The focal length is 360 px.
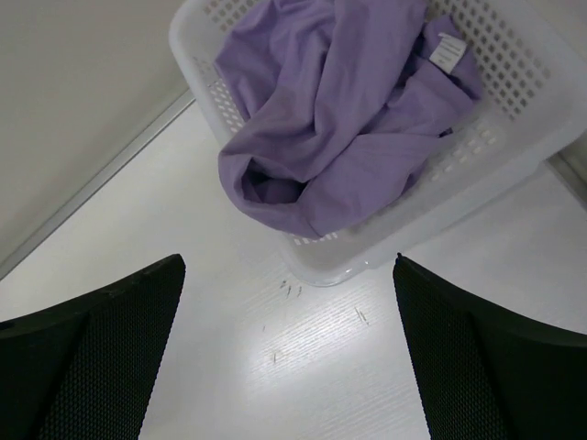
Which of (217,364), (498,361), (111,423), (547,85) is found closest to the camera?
(498,361)

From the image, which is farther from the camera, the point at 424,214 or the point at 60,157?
the point at 60,157

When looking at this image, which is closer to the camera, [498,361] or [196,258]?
[498,361]

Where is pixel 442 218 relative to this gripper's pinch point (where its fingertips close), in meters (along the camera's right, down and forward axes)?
(0.115, -0.018, 0.128)

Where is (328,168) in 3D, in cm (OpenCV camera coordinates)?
(2.5, -4.6, 33.6)

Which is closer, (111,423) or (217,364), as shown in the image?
(111,423)

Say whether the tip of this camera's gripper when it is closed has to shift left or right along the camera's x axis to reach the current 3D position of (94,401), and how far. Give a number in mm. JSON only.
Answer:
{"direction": "left", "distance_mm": 45}

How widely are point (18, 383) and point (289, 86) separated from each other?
38.2cm

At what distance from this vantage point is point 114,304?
96mm

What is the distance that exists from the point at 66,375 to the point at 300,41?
0.39 m

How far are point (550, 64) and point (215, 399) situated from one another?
1.593ft

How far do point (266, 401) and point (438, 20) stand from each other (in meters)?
0.45

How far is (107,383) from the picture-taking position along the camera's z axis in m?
0.09

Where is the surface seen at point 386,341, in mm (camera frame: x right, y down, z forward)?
(89, 130, 377)

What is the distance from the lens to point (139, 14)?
403 mm

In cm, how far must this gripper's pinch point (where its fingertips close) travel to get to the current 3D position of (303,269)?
16.6

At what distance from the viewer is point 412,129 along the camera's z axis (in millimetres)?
322

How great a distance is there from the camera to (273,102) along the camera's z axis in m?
0.38

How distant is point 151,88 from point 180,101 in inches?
1.62

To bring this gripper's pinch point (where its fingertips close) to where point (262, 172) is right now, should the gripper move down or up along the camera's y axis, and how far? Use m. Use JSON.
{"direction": "up", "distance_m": 0.057}

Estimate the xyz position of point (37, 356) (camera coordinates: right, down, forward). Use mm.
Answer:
(-51, 27, 68)

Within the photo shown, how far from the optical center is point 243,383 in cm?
43.7

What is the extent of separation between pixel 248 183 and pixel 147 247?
0.30 meters

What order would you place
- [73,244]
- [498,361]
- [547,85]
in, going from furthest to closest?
[73,244] > [547,85] > [498,361]

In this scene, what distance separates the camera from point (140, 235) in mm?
524

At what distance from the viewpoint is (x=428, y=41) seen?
1.136 feet

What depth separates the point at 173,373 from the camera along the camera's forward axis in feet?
1.57
